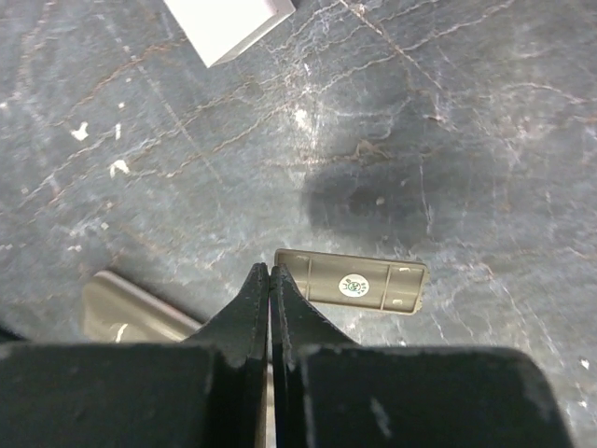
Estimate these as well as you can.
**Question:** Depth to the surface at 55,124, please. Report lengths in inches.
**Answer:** Maybe 7.4 in.

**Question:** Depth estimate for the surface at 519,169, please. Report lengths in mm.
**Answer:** Estimated at 143 mm.

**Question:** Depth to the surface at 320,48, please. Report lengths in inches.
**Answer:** Depth: 5.5 in.

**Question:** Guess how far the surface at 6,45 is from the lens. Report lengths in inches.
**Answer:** The surface at 6,45 sits about 6.9 in away.

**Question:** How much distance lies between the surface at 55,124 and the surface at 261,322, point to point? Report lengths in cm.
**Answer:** Around 16.3 cm.

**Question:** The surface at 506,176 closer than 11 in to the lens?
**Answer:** yes

